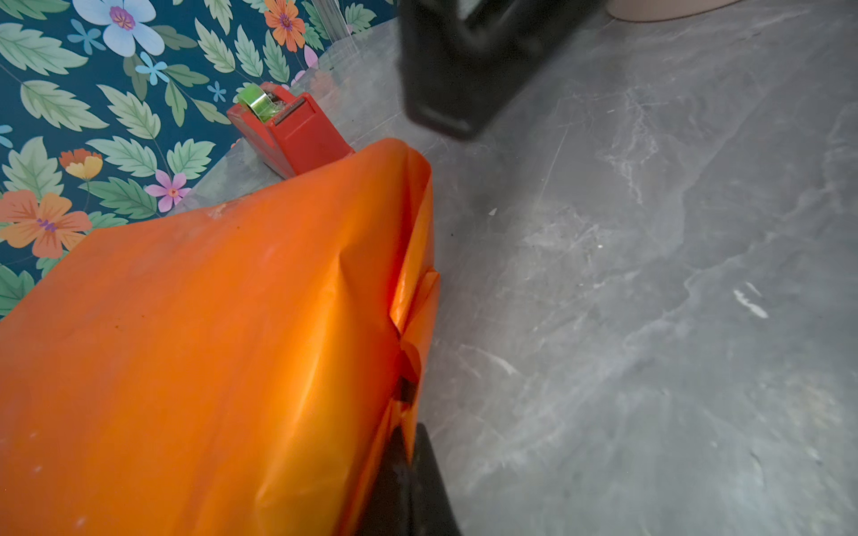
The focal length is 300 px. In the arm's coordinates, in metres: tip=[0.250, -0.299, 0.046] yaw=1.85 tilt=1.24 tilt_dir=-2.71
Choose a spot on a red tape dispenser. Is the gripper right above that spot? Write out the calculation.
Red tape dispenser: pixel (284, 125)
Spot straight below the gripper: (409, 445)
Gap right in the picture ≈ -0.092 m
Gap up in the picture ≈ 0.222 m
Picture right, in the arm's axes = (cos(yaw), sin(yaw)) = (cos(1.85), sin(1.85)) = (-0.276, 0.961)
Picture up, in the arm's axes = (-sin(yaw), cos(yaw)) = (-0.961, -0.276)
Move = gap right × picture right + gap up × picture up = -0.092 × (-0.276, 0.961) + 0.222 × (-0.961, -0.276) = (-0.188, -0.150) m
New position = tip + move = (0.250, -0.299) + (-0.188, -0.150) = (0.062, -0.449) m
Length of the move = √((-0.188)² + (-0.150)²) = 0.241 m
Lined up (within 0.02 m)? 0.241 ≥ 0.02, so no
